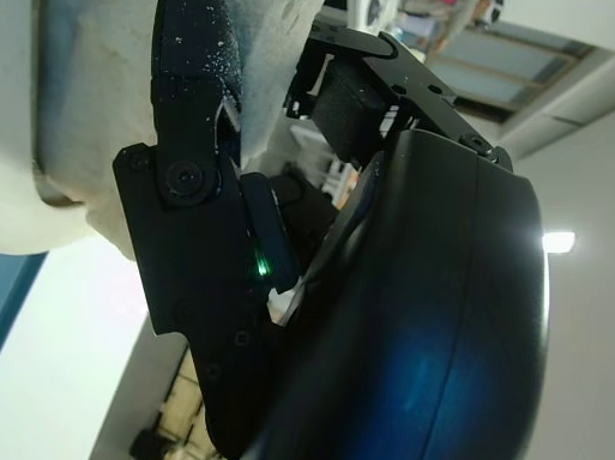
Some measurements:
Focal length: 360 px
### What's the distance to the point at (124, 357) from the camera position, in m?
0.544

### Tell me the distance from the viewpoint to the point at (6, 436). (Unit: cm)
36.5

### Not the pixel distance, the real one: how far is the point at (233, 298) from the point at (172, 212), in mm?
22

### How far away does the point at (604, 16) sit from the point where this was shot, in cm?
255.0

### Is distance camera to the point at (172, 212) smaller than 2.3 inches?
nope

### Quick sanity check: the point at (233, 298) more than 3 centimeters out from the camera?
yep

